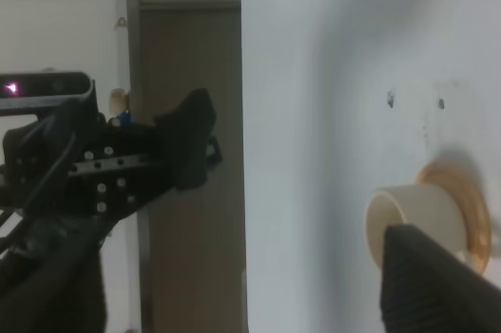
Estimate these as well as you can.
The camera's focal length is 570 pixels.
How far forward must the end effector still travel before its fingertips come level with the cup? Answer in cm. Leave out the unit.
17.7

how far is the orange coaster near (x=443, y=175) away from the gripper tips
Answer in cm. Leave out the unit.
25.8

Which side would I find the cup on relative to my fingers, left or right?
right

